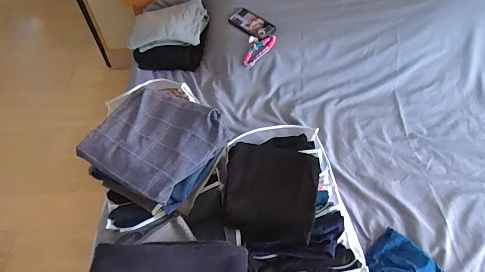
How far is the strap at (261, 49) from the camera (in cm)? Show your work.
Endpoints: (243, 65), (275, 35)
Actual size ≈ 14.8 cm
Size in pixels = √((275 - 243)² + (65 - 35)²) = 44 px
Focal length ≈ 320 px
Distance from the camera = focal length × actual size / size in pixels = 320 × 14.8 / 44 = 107.6 cm
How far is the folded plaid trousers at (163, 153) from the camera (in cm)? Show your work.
Endpoints: (114, 180), (194, 102)
Actual size ≈ 26.0 cm
Size in pixels = √((194 - 114)² + (180 - 102)²) = 112 px
Distance from the camera = focal length × actual size / size in pixels = 320 × 26.0 / 112 = 74.3 cm
